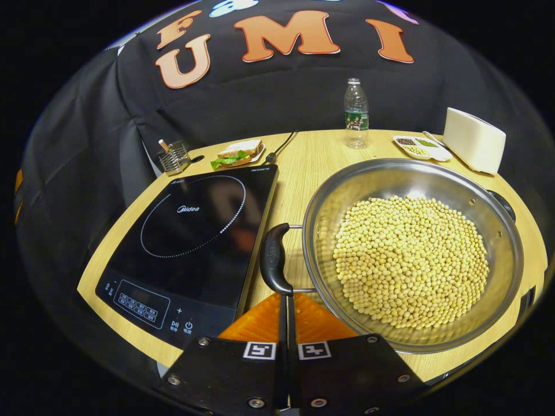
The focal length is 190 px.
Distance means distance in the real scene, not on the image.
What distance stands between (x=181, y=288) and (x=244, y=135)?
67.7 centimetres

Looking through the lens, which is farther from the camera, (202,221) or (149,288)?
(202,221)

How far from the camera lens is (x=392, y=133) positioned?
485 millimetres

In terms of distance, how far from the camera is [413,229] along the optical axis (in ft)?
0.596

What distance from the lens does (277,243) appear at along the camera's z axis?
0.502 ft

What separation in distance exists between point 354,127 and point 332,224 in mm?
317

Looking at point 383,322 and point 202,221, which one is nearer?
point 383,322

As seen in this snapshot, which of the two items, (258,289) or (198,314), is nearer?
(198,314)

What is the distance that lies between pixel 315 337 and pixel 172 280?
0.158 metres

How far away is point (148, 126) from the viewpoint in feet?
2.112

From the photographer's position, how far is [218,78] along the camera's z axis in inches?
19.73

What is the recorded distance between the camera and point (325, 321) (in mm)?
88

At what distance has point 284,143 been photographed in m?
0.514

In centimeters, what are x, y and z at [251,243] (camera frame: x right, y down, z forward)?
(-2.7, 4.1, 18.5)

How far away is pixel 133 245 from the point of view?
0.214m

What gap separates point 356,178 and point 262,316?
0.209 meters

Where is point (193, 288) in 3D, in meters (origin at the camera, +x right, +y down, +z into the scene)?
(-0.083, 0.087, 0.152)

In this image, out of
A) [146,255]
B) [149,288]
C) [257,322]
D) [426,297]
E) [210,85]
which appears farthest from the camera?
[210,85]

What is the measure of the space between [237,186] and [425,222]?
273 millimetres

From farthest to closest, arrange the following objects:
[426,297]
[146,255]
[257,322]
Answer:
[146,255], [426,297], [257,322]

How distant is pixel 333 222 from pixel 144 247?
25.8 cm

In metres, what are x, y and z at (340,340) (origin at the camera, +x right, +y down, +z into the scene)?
(0.029, 0.069, 0.061)

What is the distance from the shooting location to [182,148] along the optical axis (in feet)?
1.623
